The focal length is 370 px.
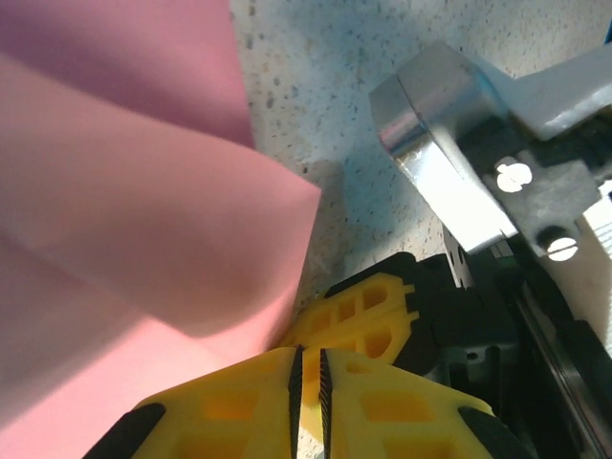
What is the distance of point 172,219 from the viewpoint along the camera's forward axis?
95 mm

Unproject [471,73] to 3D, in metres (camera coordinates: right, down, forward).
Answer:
(0.031, -0.030, 0.070)

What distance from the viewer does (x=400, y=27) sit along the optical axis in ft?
0.448

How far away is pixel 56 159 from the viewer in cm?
7.2

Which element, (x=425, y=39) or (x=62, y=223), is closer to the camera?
(x=62, y=223)

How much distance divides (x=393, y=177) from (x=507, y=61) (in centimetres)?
12.5

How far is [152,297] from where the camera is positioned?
0.320 ft

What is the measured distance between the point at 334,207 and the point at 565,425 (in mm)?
94

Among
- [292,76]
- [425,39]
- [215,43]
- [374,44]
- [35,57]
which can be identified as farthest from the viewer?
[425,39]

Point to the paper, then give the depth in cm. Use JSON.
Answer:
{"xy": [144, 220], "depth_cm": 8.9}

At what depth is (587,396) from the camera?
0.082m

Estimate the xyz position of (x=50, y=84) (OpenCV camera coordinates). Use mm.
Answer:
(-47, -26, 67)

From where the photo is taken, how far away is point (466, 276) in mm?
121

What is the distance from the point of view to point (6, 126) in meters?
0.065

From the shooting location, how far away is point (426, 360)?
3.88 inches

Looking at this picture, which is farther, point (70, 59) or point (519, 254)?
point (519, 254)

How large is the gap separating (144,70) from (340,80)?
6.6 centimetres

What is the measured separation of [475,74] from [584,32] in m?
0.368
